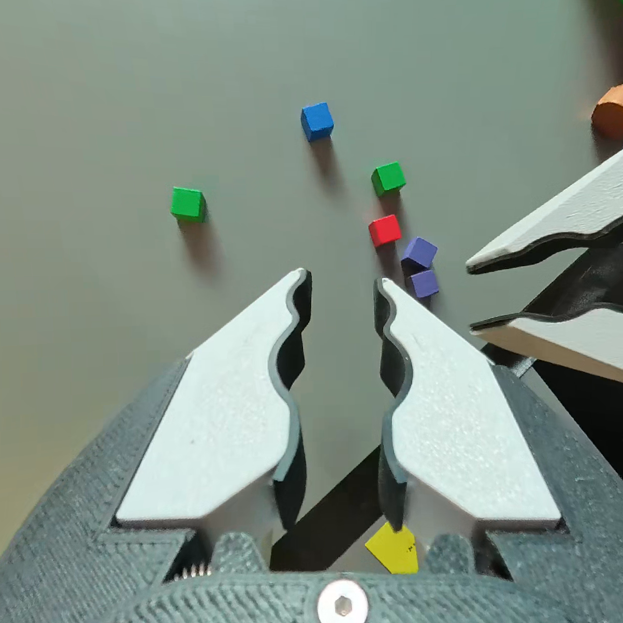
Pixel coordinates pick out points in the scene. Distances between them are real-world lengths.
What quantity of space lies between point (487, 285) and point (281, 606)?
16.7cm

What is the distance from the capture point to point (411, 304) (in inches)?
4.51

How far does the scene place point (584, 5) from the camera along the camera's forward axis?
0.19 meters

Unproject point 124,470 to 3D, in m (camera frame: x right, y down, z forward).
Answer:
(-0.031, 0.027, 0.073)

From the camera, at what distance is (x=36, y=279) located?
0.17 metres

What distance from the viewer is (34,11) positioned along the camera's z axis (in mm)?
171

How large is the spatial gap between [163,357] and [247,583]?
0.431 feet

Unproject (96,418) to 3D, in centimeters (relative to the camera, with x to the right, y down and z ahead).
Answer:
(-8.2, 4.2, 17.0)

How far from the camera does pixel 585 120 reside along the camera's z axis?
191mm

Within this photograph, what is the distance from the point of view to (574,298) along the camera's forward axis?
0.19 m

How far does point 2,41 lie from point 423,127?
16.5cm

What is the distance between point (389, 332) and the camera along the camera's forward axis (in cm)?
10.3

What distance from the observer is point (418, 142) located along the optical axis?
0.18 metres

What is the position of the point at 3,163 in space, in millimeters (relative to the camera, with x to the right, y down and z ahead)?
(-112, -54, 169)

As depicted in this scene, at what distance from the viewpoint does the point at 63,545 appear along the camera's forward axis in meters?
0.06
